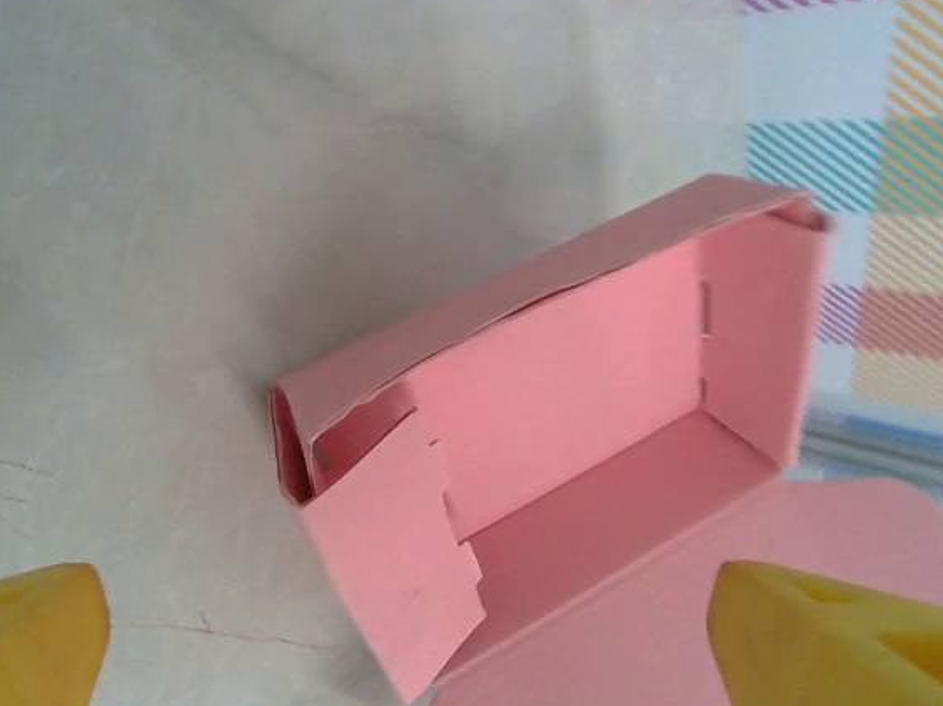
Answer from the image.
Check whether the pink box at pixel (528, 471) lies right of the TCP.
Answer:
Yes
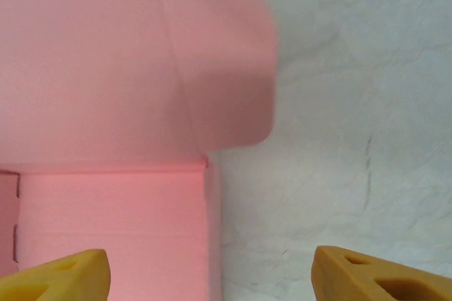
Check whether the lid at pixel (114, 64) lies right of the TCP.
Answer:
No
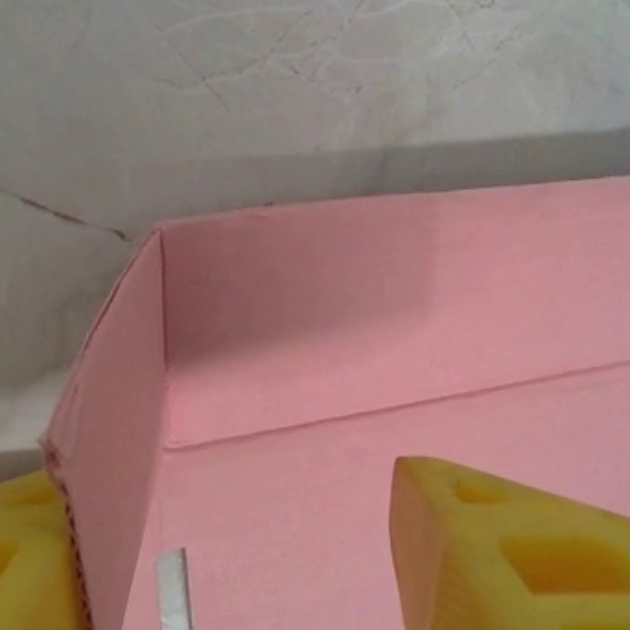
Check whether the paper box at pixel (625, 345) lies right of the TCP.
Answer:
Yes
